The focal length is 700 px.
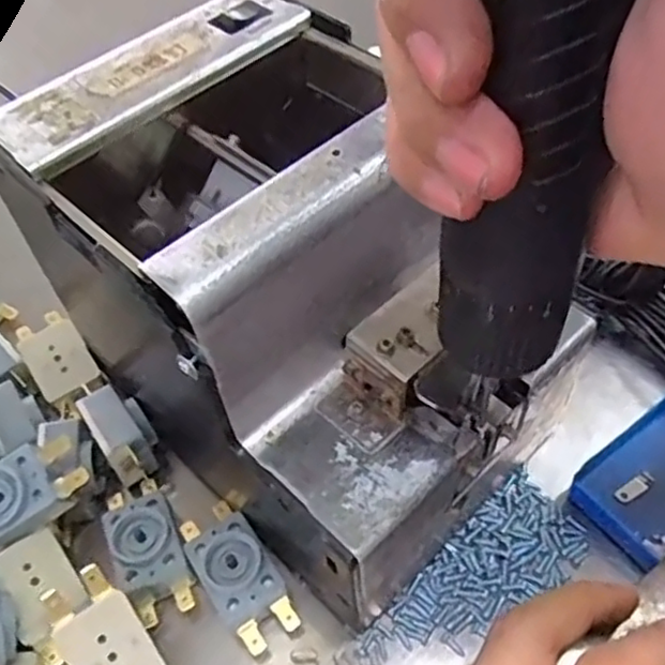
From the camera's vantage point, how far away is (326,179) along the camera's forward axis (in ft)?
0.661

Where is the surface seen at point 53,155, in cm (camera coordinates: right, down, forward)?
(-8.7, -5.5, 21.9)

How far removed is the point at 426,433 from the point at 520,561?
0.283ft

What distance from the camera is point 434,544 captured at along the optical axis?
27.6 cm

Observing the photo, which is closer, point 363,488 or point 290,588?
point 363,488

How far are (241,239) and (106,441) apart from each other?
0.139m

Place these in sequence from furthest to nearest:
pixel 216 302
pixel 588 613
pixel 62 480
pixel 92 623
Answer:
pixel 62 480 → pixel 92 623 → pixel 588 613 → pixel 216 302

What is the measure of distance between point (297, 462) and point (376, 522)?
0.103 ft

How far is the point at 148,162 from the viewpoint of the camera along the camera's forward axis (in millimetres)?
270

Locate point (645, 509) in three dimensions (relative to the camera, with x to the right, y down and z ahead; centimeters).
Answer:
(12.5, 7.1, 28.0)

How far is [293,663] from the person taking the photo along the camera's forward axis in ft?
0.831

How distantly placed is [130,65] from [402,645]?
229mm

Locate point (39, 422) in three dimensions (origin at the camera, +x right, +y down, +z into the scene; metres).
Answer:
(-0.126, 0.039, 0.301)

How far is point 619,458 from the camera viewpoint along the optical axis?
293mm

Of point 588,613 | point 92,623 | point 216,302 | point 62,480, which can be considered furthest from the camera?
point 62,480

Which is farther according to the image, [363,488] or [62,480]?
[62,480]

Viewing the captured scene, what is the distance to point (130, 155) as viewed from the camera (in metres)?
0.268

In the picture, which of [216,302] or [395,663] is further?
[395,663]

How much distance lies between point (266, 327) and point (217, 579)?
0.110 metres

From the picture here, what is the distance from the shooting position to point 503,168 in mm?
126

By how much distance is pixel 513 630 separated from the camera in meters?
0.203

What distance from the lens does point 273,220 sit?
0.193 m

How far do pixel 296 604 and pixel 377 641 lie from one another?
0.109 ft
